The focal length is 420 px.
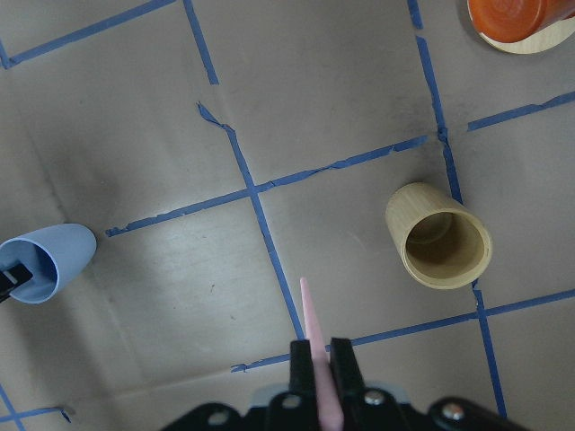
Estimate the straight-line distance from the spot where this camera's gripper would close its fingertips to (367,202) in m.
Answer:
0.373

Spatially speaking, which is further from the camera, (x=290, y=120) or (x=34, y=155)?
(x=34, y=155)

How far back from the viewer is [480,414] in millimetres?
105

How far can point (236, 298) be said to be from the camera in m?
0.568

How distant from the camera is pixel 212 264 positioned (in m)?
0.558

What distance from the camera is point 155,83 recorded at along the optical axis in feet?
1.644

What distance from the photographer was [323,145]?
0.502 meters

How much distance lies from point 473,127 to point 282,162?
0.744 ft

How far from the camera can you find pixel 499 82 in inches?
18.35

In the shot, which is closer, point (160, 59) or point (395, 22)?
point (395, 22)

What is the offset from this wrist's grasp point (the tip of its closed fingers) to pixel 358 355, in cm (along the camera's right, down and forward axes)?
(7.9, 13.7, 41.4)

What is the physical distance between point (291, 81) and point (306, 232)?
0.186 m

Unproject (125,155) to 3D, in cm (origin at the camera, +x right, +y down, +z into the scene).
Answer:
(-21.3, -7.3, 52.8)

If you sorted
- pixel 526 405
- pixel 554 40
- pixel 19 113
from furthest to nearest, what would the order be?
pixel 526 405 > pixel 19 113 > pixel 554 40

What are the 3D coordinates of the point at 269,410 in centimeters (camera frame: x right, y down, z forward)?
(-0.6, 5.2, 10.9)

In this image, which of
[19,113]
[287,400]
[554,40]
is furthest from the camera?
[19,113]

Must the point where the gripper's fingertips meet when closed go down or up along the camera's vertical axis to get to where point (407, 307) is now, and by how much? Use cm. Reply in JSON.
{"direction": "down", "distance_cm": 6.5}

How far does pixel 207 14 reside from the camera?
47.5cm

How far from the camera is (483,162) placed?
19.32 inches

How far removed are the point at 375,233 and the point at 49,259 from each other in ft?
1.397

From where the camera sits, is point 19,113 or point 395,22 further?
point 19,113

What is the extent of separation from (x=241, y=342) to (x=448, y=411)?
1.677 feet

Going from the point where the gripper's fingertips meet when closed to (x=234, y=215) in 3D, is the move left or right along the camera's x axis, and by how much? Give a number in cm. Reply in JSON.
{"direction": "left", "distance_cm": 8.6}

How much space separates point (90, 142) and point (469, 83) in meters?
0.465

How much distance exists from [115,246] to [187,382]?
0.743ft

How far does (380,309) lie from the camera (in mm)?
553

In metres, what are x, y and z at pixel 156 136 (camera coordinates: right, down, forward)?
(-0.170, -0.096, 0.518)
